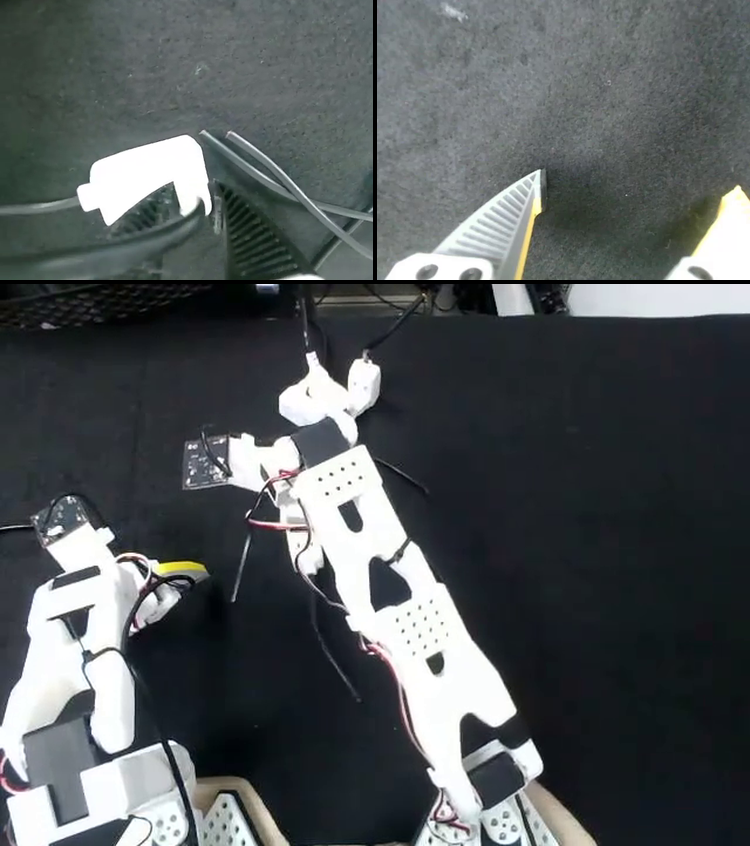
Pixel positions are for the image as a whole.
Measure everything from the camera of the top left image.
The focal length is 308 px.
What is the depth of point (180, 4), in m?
0.116
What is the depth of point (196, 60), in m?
0.124
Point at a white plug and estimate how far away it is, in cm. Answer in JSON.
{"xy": [146, 170], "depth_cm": 12.9}
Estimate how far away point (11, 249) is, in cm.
14.0
